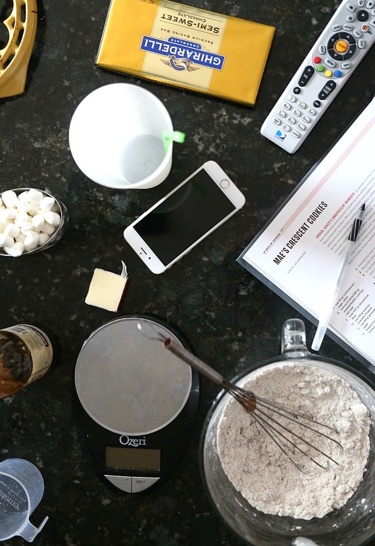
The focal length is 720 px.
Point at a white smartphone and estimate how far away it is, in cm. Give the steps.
Location: (184, 218)
Edge pixels: (138, 254), (230, 179)
Size in the image = √((230 − 138)² + (254 − 179)²) = 119 px
Real size ≈ 13.0 cm
Distance from the camera = focal length × real size / size in the image = 720 × 13.0 / 119 = 78.7 cm
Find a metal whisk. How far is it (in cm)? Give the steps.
Location: (258, 407)
Edge pixels: (139, 322), (337, 462)
Size in the image = √((337 − 139)² + (462 − 322)²) = 242 px
Real size ≈ 23.8 cm
Distance from the camera = focal length × real size / size in the image = 720 × 23.8 / 242 = 70.8 cm
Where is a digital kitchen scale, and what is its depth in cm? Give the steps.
Location: (133, 404)
Edge pixels: (127, 316), (140, 492)
Size in the image = √((140 − 127)² + (492 − 316)²) = 176 px
Real size ≈ 19.3 cm
Distance from the camera = focal length × real size / size in the image = 720 × 19.3 / 176 = 79.0 cm
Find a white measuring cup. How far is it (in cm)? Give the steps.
Location: (122, 137)
Edge pixels: (93, 91), (152, 187)
Size in the image = √((152 − 93)² + (187 − 91)²) = 113 px
Real size ≈ 11.8 cm
Distance from the camera = focal length × real size / size in the image = 720 × 11.8 / 113 = 75.2 cm
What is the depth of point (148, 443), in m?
0.78
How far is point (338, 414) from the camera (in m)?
0.72
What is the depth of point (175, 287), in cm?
79.7
